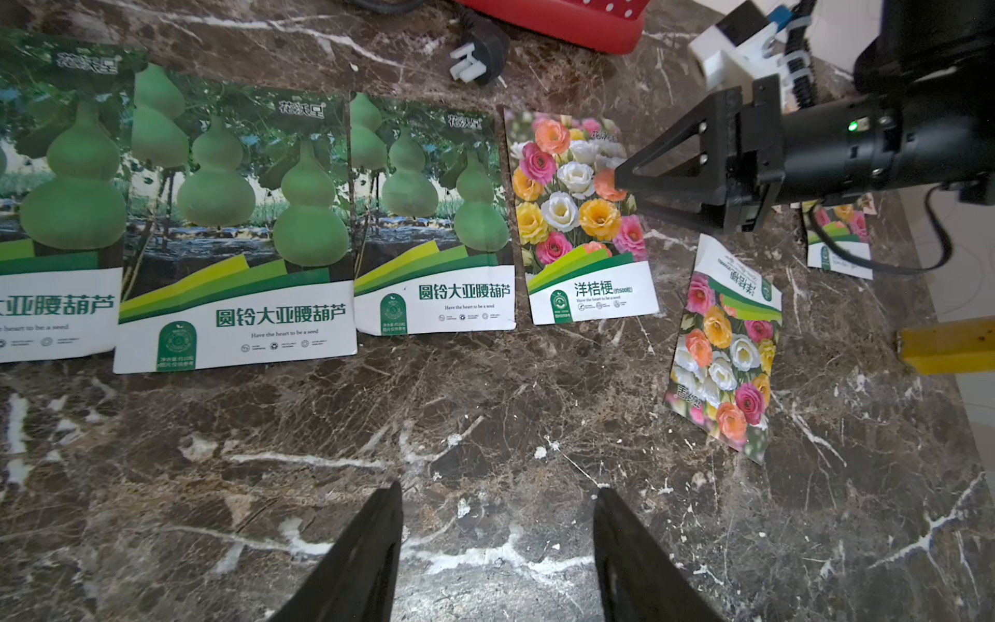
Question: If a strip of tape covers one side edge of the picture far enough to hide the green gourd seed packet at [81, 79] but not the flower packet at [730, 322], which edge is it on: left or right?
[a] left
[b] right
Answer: a

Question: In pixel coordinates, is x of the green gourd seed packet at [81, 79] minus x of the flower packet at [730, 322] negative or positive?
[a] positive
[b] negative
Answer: b

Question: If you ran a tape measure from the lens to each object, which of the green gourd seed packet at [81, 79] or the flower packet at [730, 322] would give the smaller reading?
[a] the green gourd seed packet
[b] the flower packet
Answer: a

